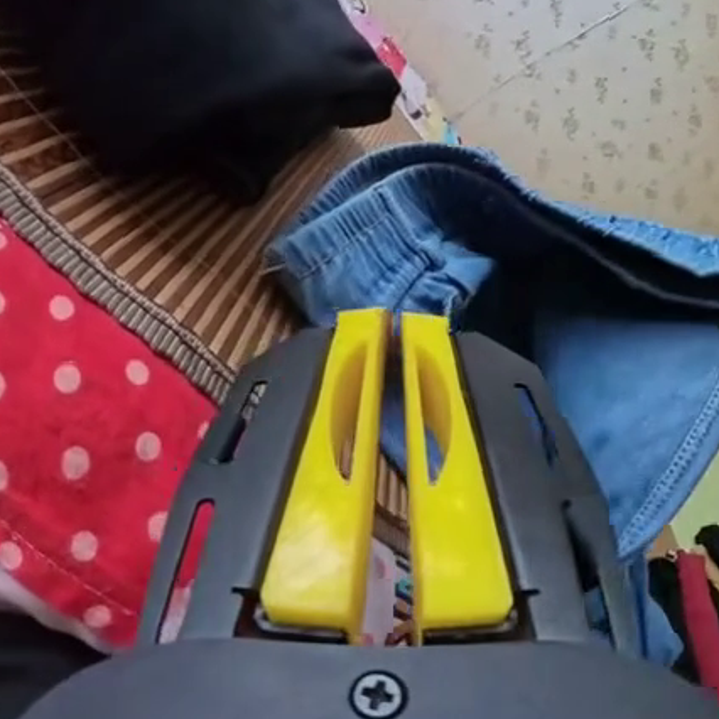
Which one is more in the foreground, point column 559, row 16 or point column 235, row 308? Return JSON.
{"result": "point column 235, row 308"}
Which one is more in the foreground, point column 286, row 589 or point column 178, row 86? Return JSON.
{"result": "point column 286, row 589"}
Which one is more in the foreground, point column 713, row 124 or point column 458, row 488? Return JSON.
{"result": "point column 458, row 488"}
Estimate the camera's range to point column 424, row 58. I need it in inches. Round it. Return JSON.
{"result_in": 53}
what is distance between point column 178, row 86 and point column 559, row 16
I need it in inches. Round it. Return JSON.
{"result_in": 63}
